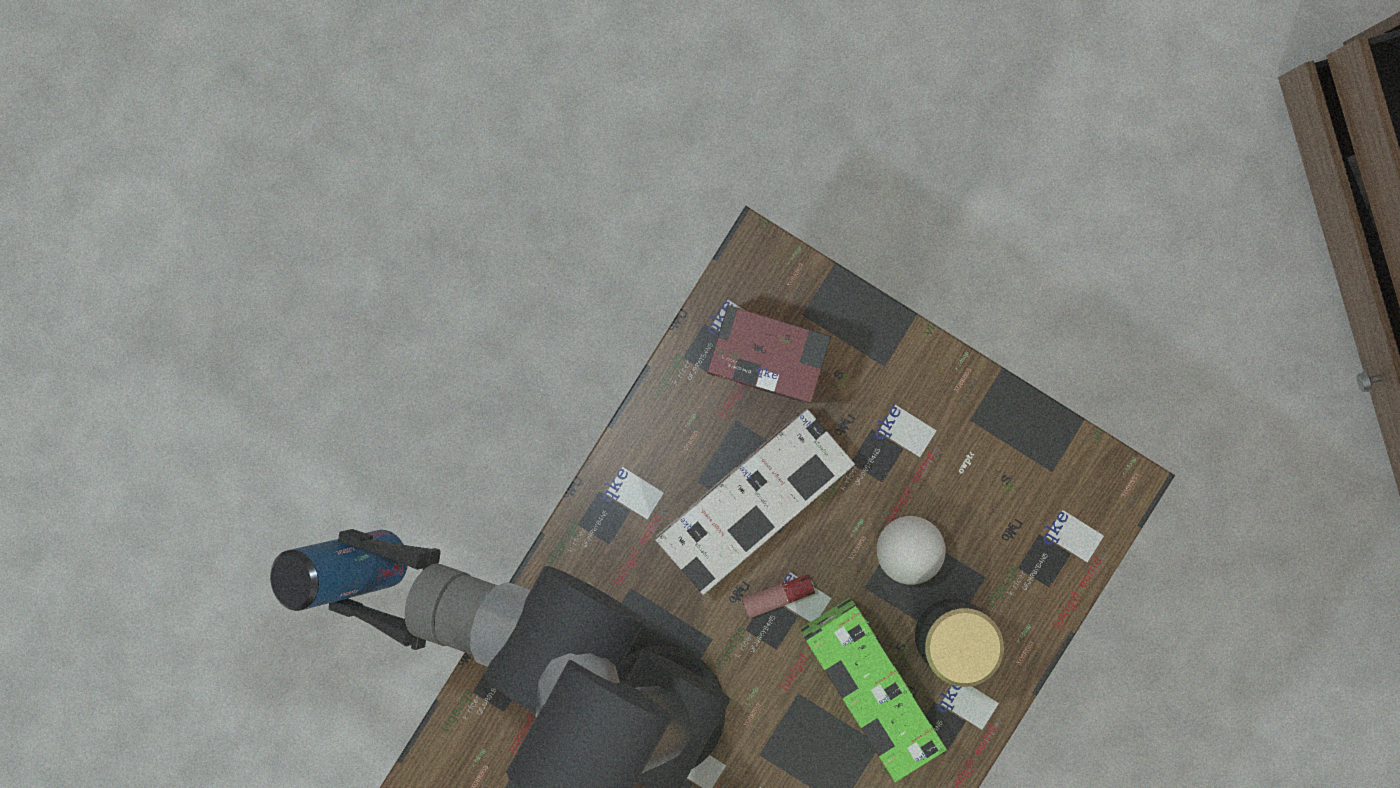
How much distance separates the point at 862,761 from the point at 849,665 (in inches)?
5.49

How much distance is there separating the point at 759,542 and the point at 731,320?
23.1 cm

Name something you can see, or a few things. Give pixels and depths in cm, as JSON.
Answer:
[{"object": "ball", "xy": [911, 550], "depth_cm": 211.4}, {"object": "can", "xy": [332, 572], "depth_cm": 189.5}]

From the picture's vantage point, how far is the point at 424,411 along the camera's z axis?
299.7 cm

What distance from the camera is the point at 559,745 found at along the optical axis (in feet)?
5.689

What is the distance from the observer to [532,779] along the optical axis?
1737 millimetres

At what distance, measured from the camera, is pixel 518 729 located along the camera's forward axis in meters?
2.181

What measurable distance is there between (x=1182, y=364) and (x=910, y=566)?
1.011 m

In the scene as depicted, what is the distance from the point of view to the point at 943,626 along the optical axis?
2.070 meters

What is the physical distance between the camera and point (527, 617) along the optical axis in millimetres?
1808

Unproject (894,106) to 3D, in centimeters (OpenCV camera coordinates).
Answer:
(26.4, -39.1, 299.6)

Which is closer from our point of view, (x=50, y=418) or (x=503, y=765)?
(x=503, y=765)

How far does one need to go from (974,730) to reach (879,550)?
0.691 feet

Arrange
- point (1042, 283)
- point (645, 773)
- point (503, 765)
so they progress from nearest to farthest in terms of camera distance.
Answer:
1. point (645, 773)
2. point (503, 765)
3. point (1042, 283)

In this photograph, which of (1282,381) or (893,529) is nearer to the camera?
(893,529)

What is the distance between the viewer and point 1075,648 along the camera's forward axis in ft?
9.833

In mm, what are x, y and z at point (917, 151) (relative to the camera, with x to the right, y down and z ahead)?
(296, -330, 2996)

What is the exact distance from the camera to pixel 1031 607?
218.1 centimetres
